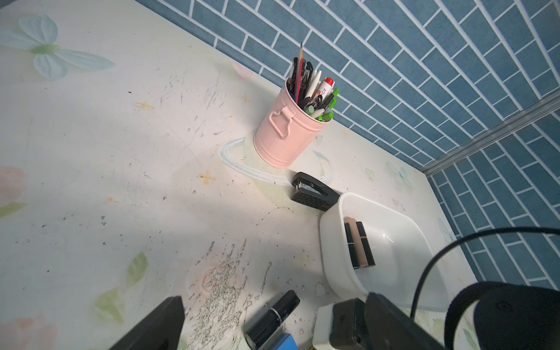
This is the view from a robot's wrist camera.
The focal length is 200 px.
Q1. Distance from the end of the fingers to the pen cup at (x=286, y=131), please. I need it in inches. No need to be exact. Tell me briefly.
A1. Estimated at 10 in.

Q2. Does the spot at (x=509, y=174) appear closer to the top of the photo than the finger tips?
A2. Yes.

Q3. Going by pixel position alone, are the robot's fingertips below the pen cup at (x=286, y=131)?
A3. Yes.

